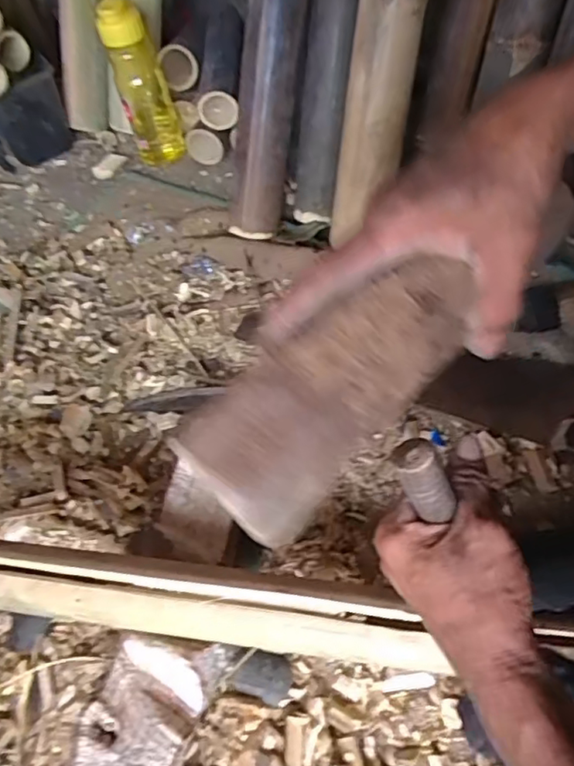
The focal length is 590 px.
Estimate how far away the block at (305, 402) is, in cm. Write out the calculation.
Endpoints: (217, 501), (472, 274)
Actual size ≈ 16.2 cm
Size in the image = √((472 − 217)² + (501 − 274)²) = 341 px
Depth = focal length × actual size / size in the image = 590 × 16.2 / 341 = 28.0 cm
